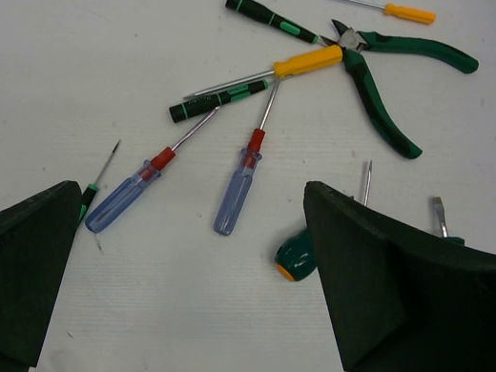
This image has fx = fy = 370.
1. Which of the thin orange driver seen at (x=394, y=10) or the yellow-handled driver seen at (x=308, y=61) would a right-to-left scan of the image pass over first?
the thin orange driver
2. To put the thin orange driver seen at (x=394, y=10) dead centre, is aiming the camera a bit more to the right the correct fix?
yes
